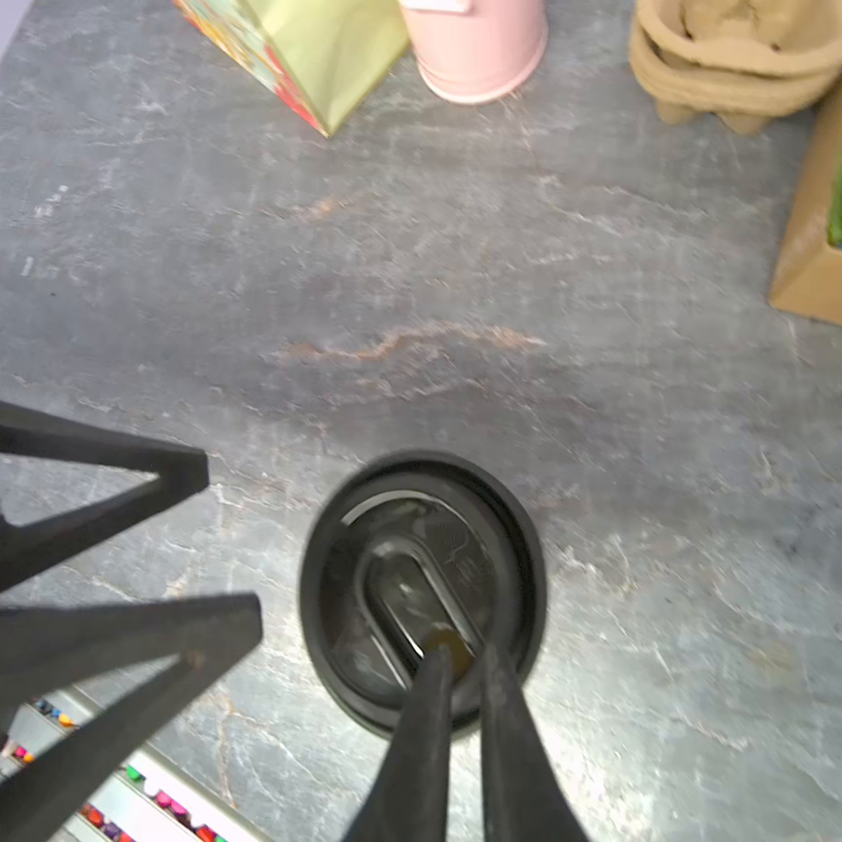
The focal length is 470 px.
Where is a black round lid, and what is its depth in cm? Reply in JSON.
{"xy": [421, 565], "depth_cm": 15.0}
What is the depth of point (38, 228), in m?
0.404
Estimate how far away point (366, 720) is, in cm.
14.8
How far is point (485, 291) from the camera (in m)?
0.298
